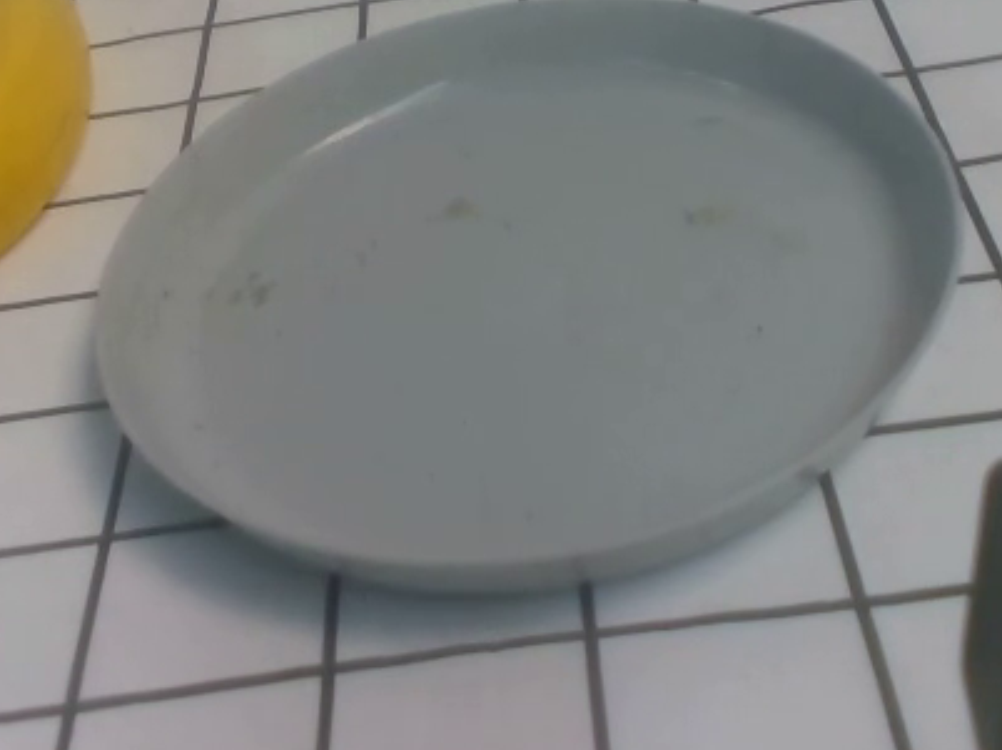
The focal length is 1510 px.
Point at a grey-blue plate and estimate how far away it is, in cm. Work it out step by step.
Pixel: (524, 277)
Endpoints: (100, 294), (948, 294)
Size in the image = 948 − 100 = 848 px
Physical size ≈ 19.1 cm
Distance = focal length × physical size ÷ size in the image = 1510 × 19.1 ÷ 848 = 34.0 cm
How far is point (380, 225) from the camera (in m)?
0.38
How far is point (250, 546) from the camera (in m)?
0.31
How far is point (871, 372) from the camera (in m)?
0.31
